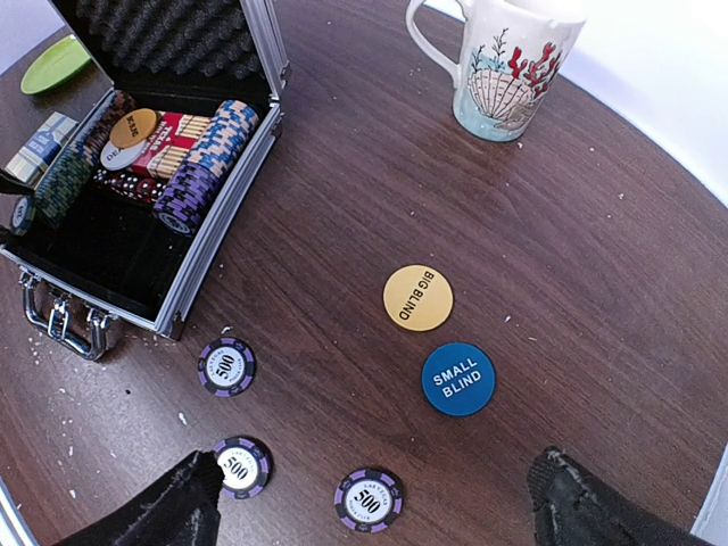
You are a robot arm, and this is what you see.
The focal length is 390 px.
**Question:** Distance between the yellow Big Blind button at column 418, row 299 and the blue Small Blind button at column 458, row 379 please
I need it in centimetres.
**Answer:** 6.0

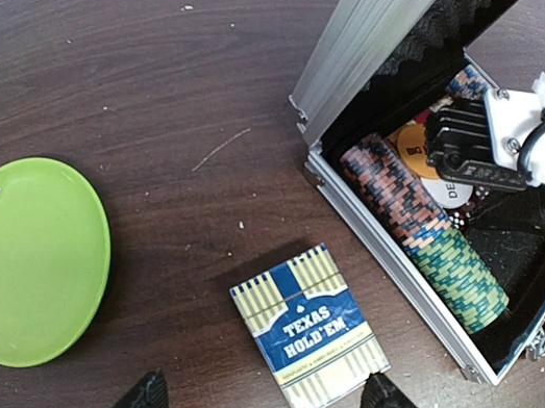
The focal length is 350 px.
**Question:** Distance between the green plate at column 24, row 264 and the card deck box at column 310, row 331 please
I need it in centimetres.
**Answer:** 20.4

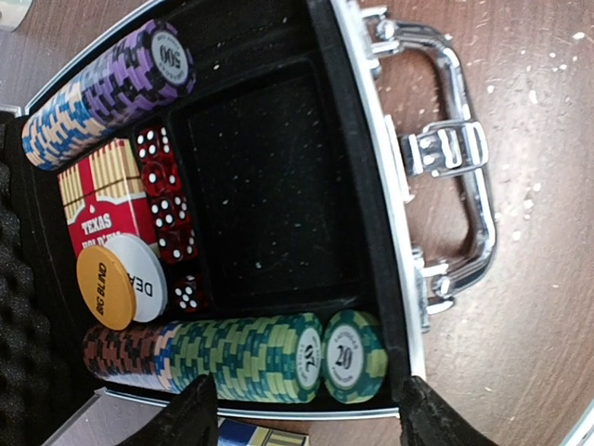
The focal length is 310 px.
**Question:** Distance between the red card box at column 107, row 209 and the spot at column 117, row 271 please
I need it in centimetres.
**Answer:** 3.3

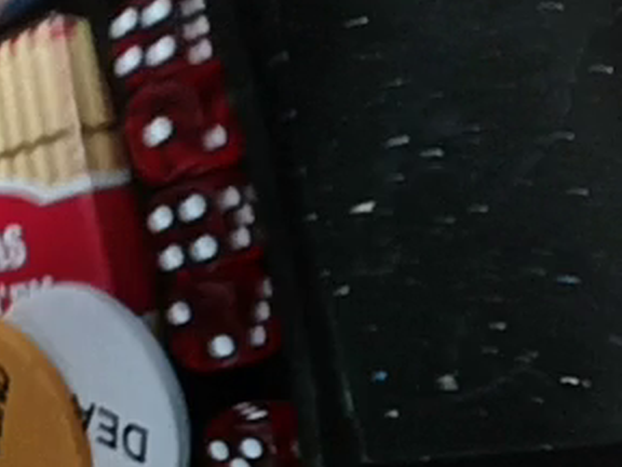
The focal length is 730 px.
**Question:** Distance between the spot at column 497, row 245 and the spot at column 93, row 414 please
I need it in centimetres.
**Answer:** 7.6

